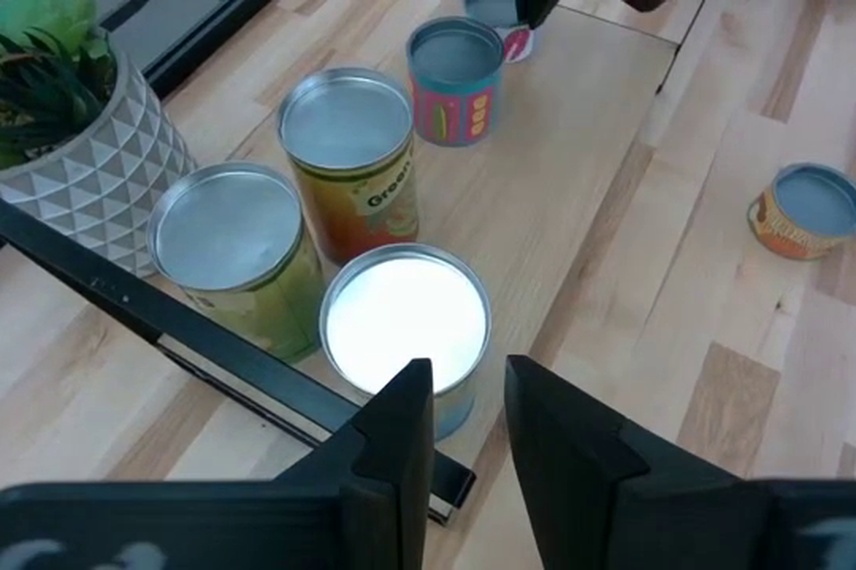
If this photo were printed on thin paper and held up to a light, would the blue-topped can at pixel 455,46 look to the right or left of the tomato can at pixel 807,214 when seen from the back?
right
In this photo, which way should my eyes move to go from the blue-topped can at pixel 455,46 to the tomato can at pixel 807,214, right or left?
right
